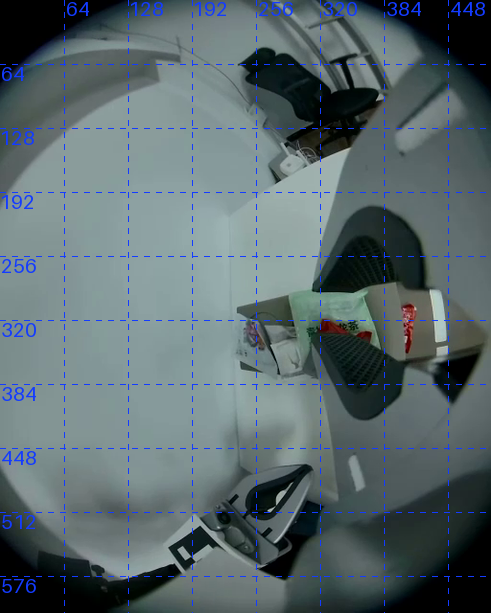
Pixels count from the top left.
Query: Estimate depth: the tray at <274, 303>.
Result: 8.8 inches
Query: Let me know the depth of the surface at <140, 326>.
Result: 9.1 inches
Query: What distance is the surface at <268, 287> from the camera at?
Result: 12.5 inches
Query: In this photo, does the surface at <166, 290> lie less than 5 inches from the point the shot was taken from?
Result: no
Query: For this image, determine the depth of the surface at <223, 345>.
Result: 14.3 inches
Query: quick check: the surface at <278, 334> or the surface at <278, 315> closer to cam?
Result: the surface at <278, 334>
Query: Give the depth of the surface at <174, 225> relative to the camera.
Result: 11.7 inches
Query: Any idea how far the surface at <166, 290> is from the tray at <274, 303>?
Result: 8.5 inches
